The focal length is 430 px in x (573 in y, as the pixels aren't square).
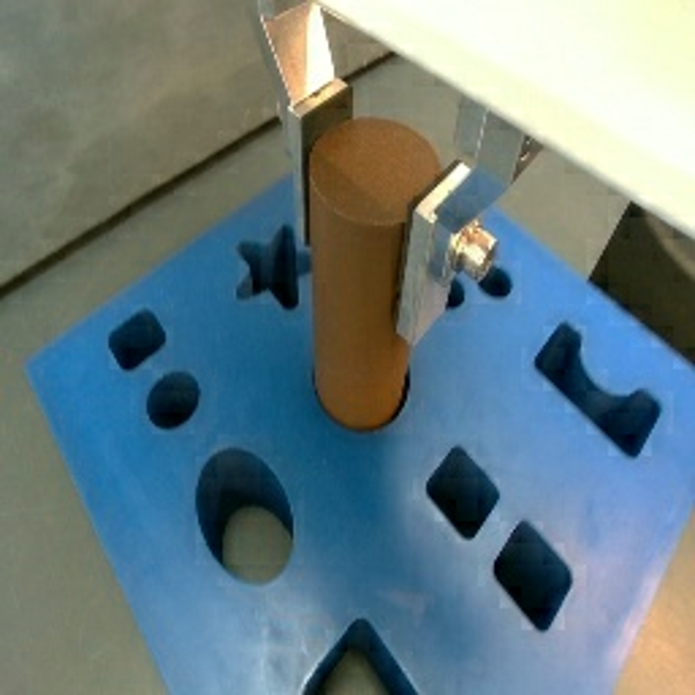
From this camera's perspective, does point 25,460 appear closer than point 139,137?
Yes

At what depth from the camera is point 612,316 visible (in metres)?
0.212

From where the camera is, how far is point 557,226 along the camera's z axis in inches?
12.46

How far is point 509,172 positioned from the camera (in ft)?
0.316

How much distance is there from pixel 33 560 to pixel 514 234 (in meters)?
0.278

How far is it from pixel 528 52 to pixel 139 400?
0.176 m

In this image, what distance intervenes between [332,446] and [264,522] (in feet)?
0.195

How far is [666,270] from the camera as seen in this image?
0.222 meters

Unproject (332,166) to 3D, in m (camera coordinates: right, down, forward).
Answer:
(-0.002, -0.042, 0.129)

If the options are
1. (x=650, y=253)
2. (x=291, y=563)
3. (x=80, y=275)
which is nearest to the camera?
(x=291, y=563)

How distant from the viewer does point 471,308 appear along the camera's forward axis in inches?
8.38

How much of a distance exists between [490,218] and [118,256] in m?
0.249

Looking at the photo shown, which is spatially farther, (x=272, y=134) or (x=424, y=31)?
(x=272, y=134)

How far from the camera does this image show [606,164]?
67 mm

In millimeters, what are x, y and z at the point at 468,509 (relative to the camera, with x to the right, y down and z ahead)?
(59, 54, 194)

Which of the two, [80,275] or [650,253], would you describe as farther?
[80,275]

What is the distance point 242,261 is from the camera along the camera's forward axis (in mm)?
226

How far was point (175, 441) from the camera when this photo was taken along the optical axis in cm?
17.8

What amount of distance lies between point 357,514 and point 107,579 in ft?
0.417

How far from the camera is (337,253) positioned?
5.07 inches

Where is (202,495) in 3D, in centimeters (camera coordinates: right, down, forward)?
(-5.7, 4.5, 17.5)

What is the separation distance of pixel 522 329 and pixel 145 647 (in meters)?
0.207

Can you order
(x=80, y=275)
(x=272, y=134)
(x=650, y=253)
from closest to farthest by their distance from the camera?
(x=650, y=253)
(x=80, y=275)
(x=272, y=134)
